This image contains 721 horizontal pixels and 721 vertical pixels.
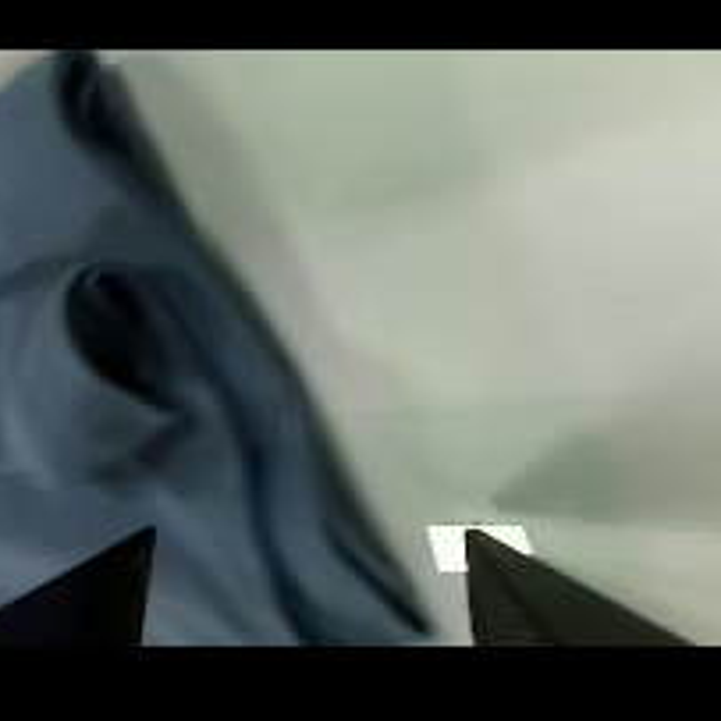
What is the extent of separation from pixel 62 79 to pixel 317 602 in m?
0.15

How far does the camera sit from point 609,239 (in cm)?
14.0

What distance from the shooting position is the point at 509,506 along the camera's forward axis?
0.18 m

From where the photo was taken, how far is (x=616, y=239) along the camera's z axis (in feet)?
0.46

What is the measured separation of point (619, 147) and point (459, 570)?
111mm

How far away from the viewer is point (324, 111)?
0.16 meters

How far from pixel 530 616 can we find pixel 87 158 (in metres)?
0.14

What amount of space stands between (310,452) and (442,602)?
52mm

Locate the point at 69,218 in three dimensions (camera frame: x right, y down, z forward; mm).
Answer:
(-72, -35, 199)

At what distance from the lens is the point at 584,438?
160mm

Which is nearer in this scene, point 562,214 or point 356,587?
point 562,214

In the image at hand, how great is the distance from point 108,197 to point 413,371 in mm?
84

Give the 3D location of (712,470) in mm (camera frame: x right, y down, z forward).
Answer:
(64, 20, 152)

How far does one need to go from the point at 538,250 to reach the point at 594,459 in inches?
1.70

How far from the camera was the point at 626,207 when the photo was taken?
13.6 cm

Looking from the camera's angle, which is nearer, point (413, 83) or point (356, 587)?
point (413, 83)

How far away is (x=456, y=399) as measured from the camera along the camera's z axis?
0.17 m

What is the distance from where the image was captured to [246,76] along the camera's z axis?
0.527 ft

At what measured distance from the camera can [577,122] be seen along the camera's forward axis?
134mm

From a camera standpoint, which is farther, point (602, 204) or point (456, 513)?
point (456, 513)

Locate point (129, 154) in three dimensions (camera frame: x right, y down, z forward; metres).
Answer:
(-0.052, -0.047, 0.184)
